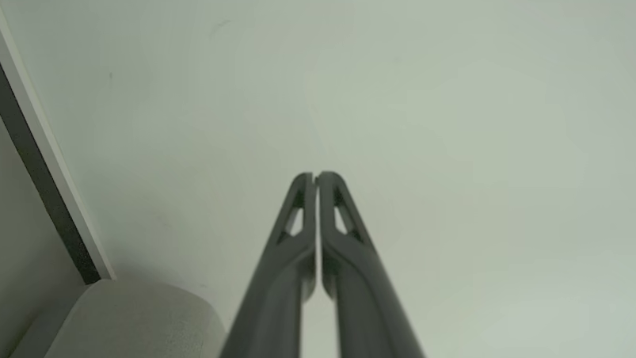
Where along the depth axis is pixel (73, 142), counting from the camera, in centimetres? Digits only.
Answer:
62.8
Ranking pixel (369, 39) and pixel (154, 252) by distance from the camera, which comes out farther?
Answer:
pixel (154, 252)
What's the camera's distance to pixel (203, 142), in centimetres? Digits only.
Answer:
62.5
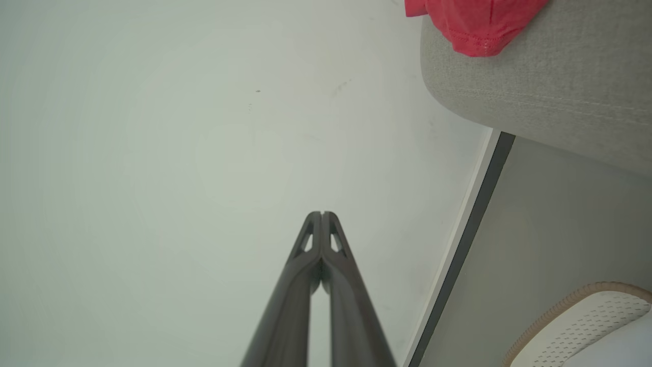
Where along the depth axis is pixel (231, 62), counting from the camera, in centimetres? Digits only.
Answer:
48.8
Ranking pixel (435, 84) and pixel (137, 138) by distance from the camera, which comes out farther?
Answer:
pixel (137, 138)
What's the camera's distance to pixel (90, 152), in centimetres? Digits only.
Answer:
54.0
